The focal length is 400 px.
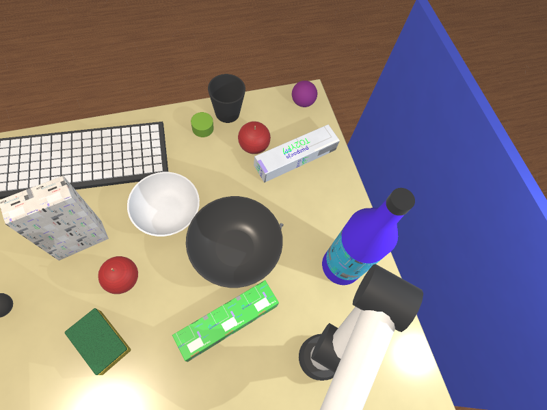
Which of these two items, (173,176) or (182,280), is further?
(173,176)

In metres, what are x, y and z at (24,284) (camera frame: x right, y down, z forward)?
(-0.432, 0.138, 0.686)

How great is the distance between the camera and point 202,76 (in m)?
2.074

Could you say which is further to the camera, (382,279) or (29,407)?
(29,407)

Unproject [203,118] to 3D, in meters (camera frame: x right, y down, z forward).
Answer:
(-0.146, -0.180, 0.824)

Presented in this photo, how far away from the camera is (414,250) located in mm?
1029

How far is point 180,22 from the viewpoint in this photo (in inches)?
87.10

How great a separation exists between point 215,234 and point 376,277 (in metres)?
0.383

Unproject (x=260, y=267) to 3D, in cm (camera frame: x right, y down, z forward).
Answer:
(-2.3, 11.3, 71.5)

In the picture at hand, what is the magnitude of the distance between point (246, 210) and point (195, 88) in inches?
57.80

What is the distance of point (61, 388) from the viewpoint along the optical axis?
62.8 cm

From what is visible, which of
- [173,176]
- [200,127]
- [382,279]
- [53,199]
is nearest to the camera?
[382,279]

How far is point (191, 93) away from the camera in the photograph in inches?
79.67

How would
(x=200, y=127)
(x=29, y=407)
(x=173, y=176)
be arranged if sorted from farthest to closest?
1. (x=200, y=127)
2. (x=173, y=176)
3. (x=29, y=407)

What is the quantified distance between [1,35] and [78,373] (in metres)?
2.144

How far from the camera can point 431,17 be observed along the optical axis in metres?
0.782

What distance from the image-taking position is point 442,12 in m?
2.436

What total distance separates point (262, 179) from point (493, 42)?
2.252m

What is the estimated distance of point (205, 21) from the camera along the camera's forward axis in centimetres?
223.3

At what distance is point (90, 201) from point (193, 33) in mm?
1714

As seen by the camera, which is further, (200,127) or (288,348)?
(200,127)

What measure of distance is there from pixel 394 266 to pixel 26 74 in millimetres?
2063

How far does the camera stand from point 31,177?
29.52 inches
